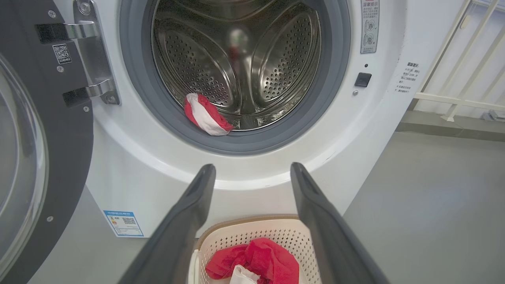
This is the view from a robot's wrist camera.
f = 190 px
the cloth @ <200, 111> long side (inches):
4.4
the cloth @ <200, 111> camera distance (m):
0.375
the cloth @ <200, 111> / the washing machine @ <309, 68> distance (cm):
21.5
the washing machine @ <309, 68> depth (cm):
33.0
